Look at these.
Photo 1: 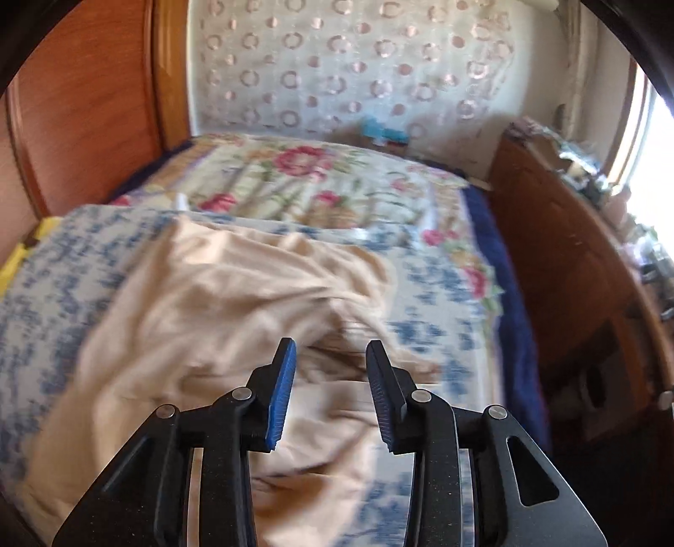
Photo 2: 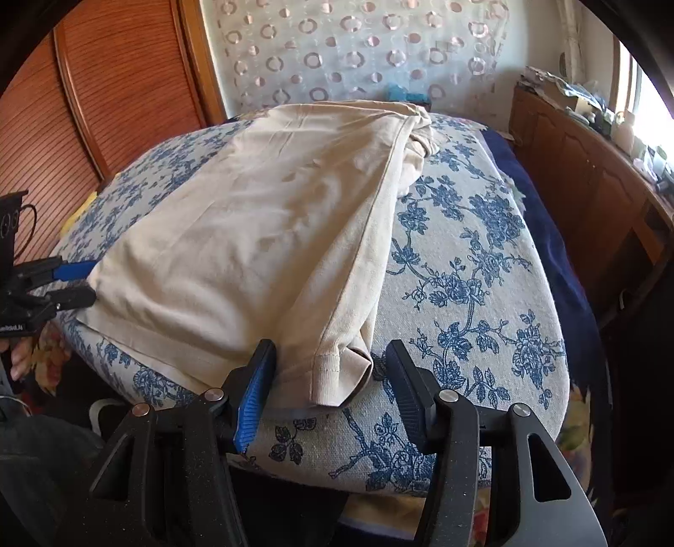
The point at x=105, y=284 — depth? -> 0.161 m.
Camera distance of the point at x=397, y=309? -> 0.140 m.
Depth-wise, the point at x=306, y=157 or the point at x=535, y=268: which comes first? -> The point at x=535, y=268.
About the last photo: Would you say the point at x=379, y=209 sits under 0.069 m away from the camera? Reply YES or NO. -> NO.
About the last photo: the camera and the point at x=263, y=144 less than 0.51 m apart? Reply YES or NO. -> YES.
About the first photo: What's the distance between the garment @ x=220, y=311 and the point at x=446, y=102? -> 1.875 m.
